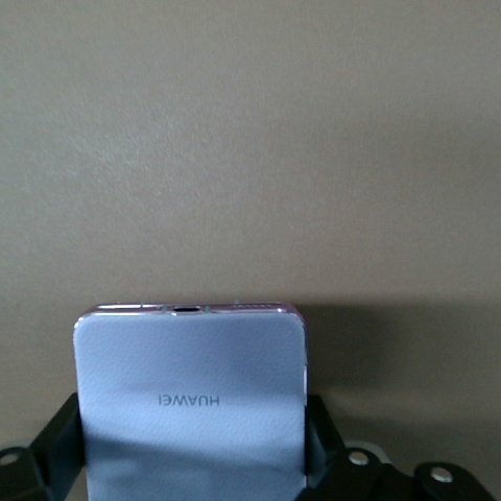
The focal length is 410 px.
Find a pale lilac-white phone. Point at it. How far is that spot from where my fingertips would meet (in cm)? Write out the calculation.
Where the fingertips would meet: at (196, 408), depth ~ 16.4 cm
Pale lilac-white phone: at (193, 388), depth ~ 12.6 cm
Forward = object depth - fingertip depth = 12.6 - 16.4 = -3.8 cm
Right of the fingertips ~ 0.2 cm
Down from the fingertips ~ -2.0 cm
Straight-line distance = sqrt(forward**2 + right**2 + down**2) = sqrt((-3.8)**2 + 0.2**2 + (-2.0)**2) = 4.3 cm
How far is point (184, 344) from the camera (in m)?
0.125
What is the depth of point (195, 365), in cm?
12.6
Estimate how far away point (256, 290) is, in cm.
14.9
